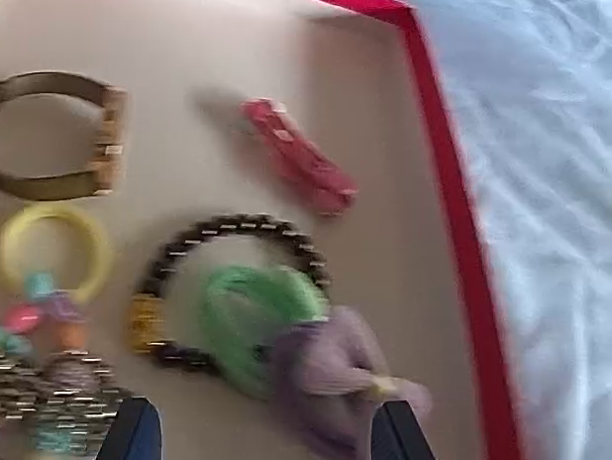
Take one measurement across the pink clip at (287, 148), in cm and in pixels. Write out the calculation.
Physical size ≈ 6.0 cm
Endpoints: (243, 102), (345, 208)
Size in the image = √((345 - 243)² + (208 - 102)²) = 147 px
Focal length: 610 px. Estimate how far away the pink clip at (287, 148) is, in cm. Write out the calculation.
Distance = focal length · physical size / size in the image = 610 · 6.0 / 147 = 24.9 cm
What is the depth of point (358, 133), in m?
0.27
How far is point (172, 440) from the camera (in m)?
0.17
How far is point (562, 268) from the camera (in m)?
0.26
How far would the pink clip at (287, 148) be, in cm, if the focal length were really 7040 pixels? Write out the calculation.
Distance = focal length · physical size / size in the image = 7040 · 6.0 / 147 = 287.3 cm
